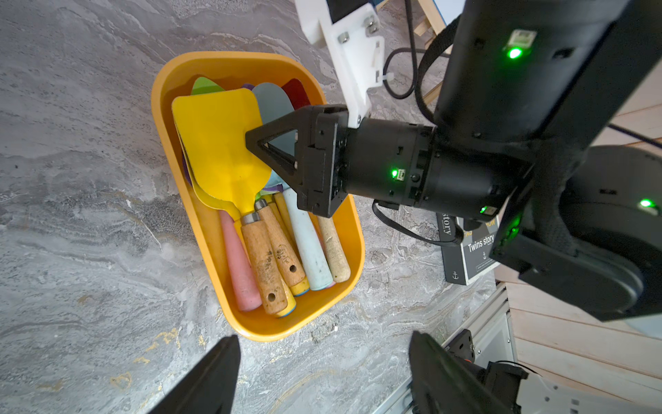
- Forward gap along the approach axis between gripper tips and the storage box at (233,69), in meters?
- 0.174m
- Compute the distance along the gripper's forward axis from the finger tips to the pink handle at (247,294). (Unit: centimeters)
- 10.4cm
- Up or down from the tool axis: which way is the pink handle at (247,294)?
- down
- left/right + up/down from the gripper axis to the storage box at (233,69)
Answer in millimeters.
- 81mm to the left; 100mm up
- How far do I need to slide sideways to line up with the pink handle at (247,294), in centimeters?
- 7.5cm to the left
